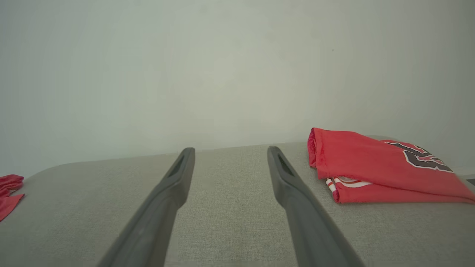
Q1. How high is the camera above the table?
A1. 20.8 centimeters.

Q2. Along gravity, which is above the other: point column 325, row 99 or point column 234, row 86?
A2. Point column 234, row 86.

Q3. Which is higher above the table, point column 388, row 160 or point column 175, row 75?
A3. Point column 175, row 75.

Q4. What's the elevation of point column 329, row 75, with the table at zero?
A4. 12.1 centimeters.

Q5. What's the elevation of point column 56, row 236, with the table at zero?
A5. 0.0 centimeters.

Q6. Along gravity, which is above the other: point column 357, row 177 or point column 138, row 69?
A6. Point column 138, row 69.

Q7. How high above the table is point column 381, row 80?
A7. 9.0 centimeters.

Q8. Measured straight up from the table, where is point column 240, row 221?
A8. 0.0 centimeters.

